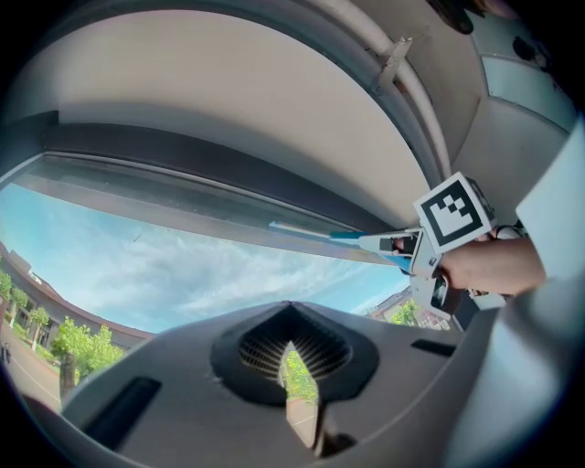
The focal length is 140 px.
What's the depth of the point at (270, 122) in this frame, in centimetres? 24.9 cm
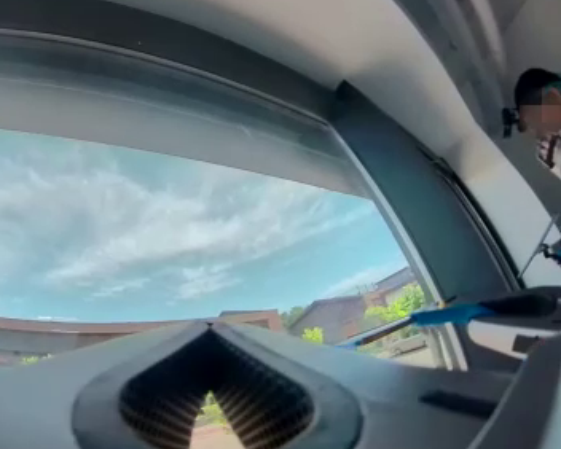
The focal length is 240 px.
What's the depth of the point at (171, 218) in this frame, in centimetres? 50.7 cm
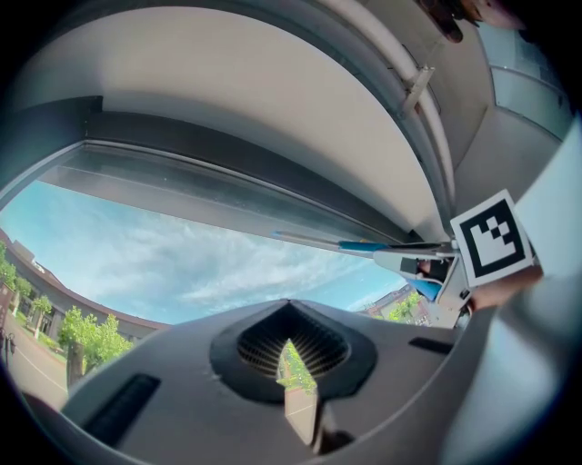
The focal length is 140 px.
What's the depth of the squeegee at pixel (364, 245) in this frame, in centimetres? 21.6 cm
